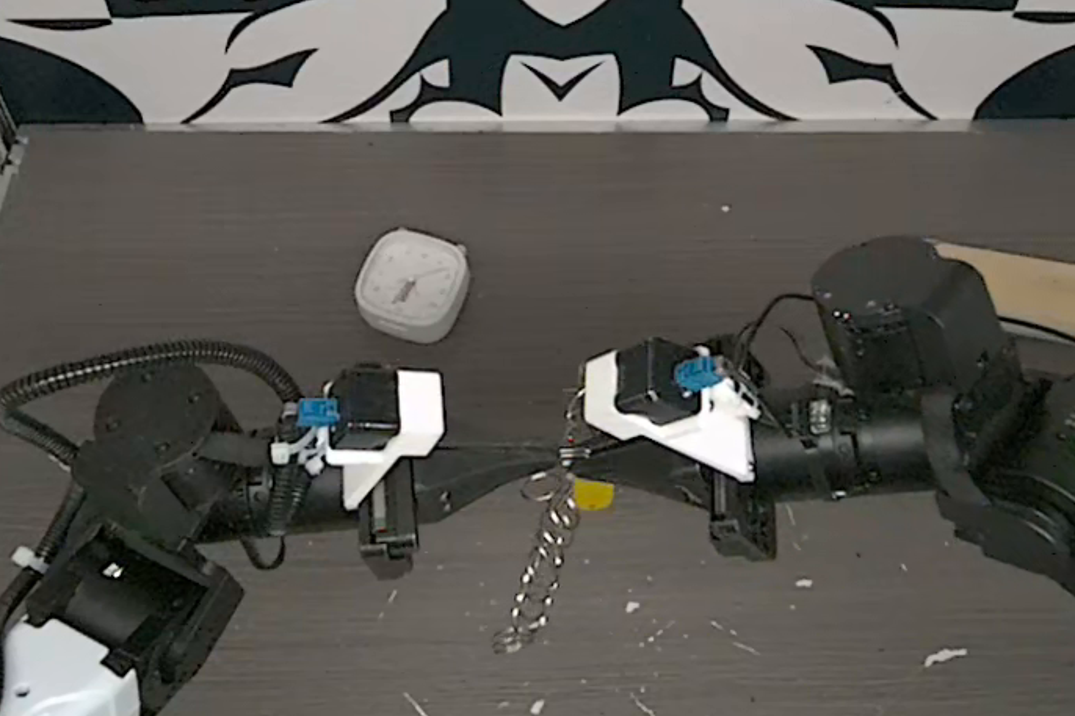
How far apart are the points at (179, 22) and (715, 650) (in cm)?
76.4
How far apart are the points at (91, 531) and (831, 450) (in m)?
0.37
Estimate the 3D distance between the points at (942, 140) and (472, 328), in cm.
55.8
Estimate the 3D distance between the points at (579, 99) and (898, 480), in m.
0.76
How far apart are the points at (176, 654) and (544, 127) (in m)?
0.79
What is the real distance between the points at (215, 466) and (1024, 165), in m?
0.96
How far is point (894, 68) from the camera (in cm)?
122.7
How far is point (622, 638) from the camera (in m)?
0.90
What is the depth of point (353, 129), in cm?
126.5
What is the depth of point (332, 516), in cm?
58.1
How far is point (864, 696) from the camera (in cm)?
86.9
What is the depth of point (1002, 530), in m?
0.48
